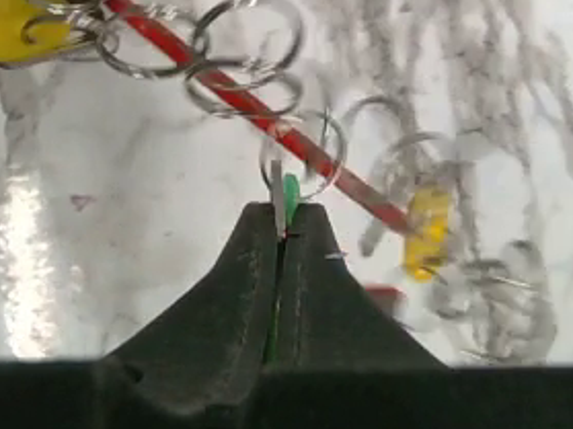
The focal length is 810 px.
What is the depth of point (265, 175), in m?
0.363
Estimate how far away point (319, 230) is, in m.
0.128
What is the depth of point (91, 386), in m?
0.036
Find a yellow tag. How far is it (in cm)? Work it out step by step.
Location: (428, 208)
Edges: (422, 280), (431, 184)
Span in the image = √((431 - 422)² + (280 - 184)²) = 96 px
True span ≈ 4.9 cm
Distance = focal length × true span / span in the image = 810 × 4.9 / 96 = 41.3 cm
